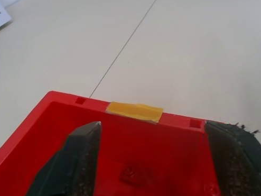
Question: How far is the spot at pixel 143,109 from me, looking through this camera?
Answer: 14.1 cm

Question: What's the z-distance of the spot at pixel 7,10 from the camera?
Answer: 54.0 cm

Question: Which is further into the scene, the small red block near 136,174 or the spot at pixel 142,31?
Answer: the spot at pixel 142,31

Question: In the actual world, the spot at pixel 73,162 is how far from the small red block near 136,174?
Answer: 12.6 cm

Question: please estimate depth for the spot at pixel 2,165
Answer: 13.2 cm

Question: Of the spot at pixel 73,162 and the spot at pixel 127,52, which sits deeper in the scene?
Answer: the spot at pixel 127,52

